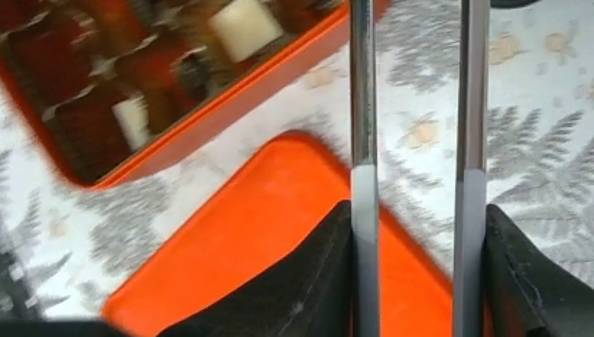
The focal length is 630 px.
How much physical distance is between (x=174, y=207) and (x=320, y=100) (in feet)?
0.358

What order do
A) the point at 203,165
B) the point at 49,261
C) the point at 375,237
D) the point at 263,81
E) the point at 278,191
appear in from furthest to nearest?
the point at 49,261 → the point at 203,165 → the point at 278,191 → the point at 263,81 → the point at 375,237

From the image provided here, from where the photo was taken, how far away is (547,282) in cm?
9.1

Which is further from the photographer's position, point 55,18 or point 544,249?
point 55,18

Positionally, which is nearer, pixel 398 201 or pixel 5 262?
pixel 398 201

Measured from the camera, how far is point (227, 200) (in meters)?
0.358

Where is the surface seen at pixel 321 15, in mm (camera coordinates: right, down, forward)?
(13, -76, 310)

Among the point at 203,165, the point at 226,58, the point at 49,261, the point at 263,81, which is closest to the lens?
the point at 263,81

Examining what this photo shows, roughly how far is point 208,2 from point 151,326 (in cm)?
19.4

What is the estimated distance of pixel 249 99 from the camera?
31.8 centimetres

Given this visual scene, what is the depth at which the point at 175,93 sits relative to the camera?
338 mm

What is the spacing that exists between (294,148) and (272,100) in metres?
0.030

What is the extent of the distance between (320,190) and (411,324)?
0.284ft

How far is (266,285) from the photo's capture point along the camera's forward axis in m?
0.098

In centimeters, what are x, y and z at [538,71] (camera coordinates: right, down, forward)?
(11.9, -4.8, 29.1)

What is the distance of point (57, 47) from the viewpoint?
1.159 ft

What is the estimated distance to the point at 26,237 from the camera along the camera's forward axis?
1.382 feet

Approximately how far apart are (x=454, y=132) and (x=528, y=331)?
0.823 ft

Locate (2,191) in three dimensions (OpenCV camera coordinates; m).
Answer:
(-0.175, 0.013, 0.421)

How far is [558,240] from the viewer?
0.304 metres

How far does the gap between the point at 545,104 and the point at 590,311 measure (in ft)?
0.774

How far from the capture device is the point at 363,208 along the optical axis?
12.0cm

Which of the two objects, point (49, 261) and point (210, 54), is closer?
point (210, 54)
